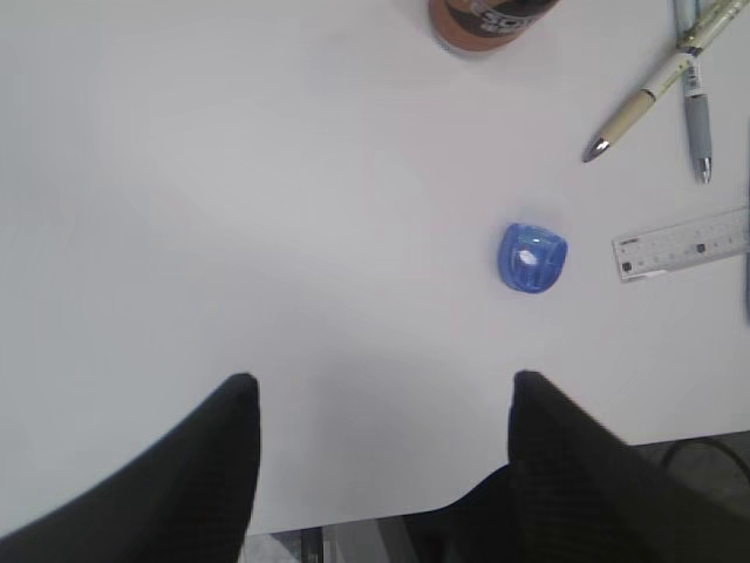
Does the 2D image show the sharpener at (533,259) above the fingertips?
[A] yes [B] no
A

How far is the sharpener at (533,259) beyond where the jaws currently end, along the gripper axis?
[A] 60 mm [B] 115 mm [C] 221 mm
C

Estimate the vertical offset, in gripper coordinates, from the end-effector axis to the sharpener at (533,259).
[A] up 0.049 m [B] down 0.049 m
B

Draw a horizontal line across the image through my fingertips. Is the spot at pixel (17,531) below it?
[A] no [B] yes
B

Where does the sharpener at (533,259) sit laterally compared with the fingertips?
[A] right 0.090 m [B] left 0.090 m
A

